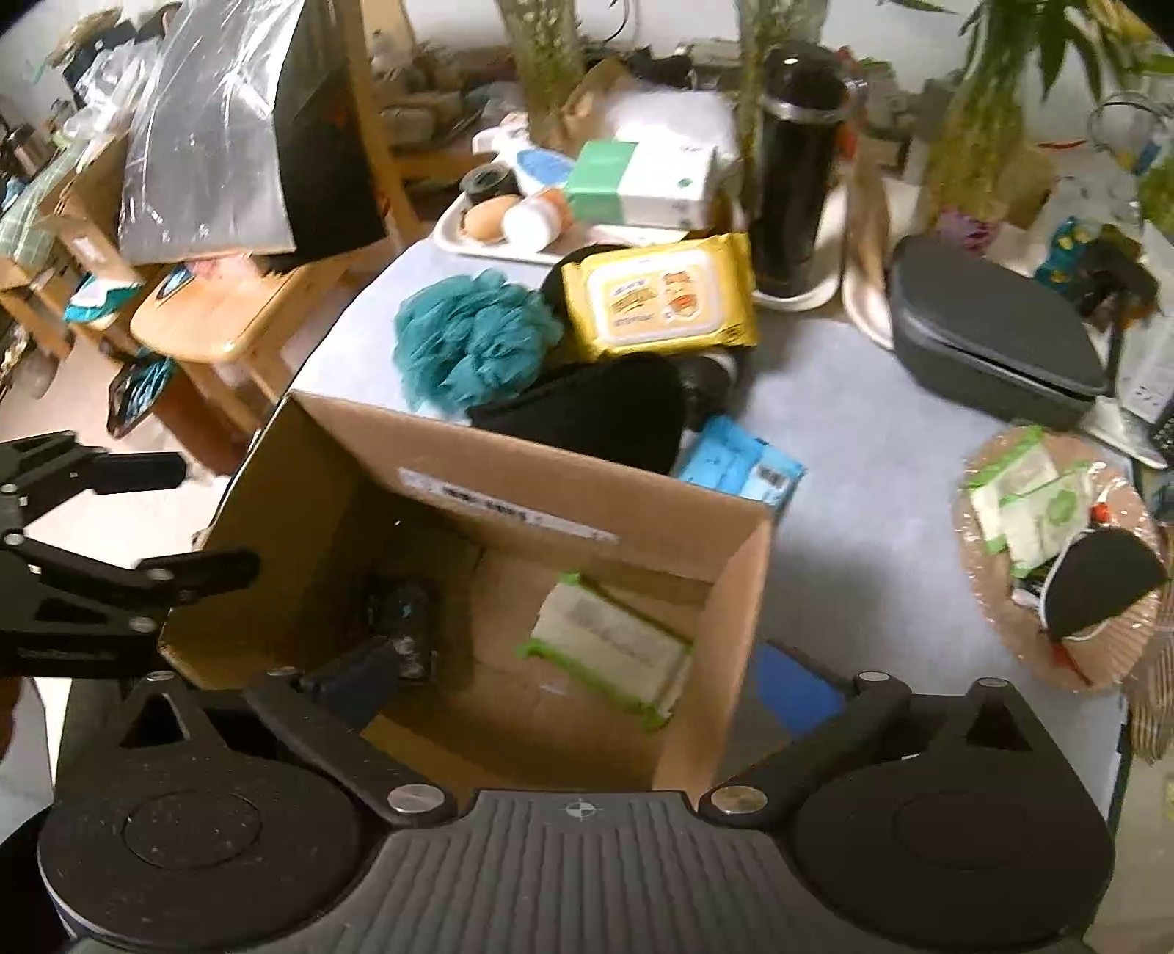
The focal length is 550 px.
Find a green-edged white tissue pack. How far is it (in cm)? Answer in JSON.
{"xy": [610, 646], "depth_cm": 33.2}
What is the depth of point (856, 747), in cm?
6.4
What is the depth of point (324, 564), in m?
0.326
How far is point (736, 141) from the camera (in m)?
0.453
